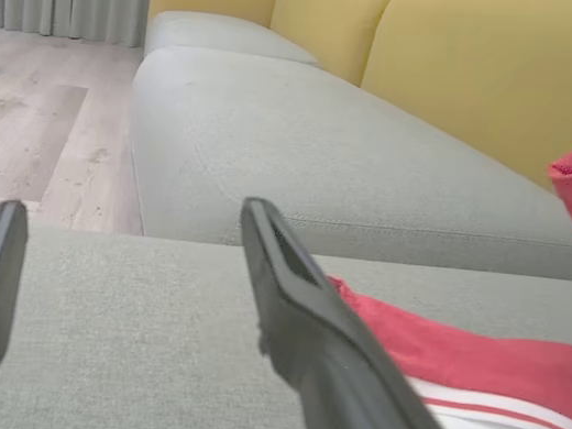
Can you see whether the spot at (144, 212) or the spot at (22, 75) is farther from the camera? spot at (22, 75)
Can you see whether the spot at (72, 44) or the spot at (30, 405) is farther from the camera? spot at (72, 44)
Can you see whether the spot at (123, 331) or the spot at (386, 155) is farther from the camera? spot at (386, 155)
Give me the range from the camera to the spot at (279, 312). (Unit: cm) 8.7
